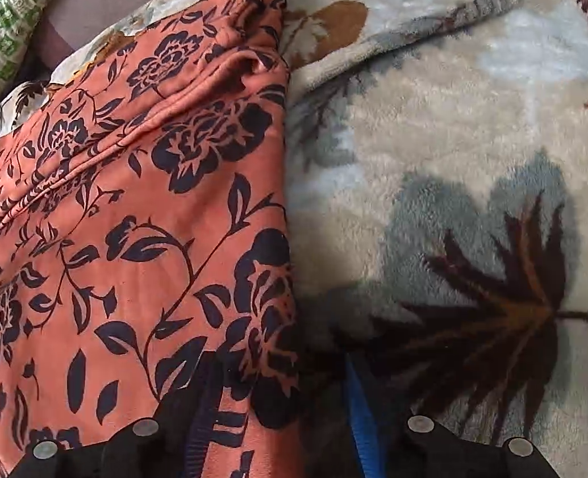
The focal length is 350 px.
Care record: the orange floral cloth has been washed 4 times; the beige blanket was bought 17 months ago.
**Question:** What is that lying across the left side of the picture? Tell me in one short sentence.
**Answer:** It is a folded orange cloth with a dark floral print.

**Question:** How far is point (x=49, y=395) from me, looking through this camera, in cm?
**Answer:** That's 14.4 centimetres.

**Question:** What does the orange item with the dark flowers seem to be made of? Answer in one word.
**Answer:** Fabric

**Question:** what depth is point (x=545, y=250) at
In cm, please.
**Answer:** Its depth is about 11.1 centimetres.

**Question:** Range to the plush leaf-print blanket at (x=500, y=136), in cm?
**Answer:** That's 13.6 centimetres.

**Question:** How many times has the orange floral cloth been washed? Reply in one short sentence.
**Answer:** The orange floral cloth has been washed 4 times.

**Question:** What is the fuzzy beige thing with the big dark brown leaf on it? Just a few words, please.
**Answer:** A plush blanket

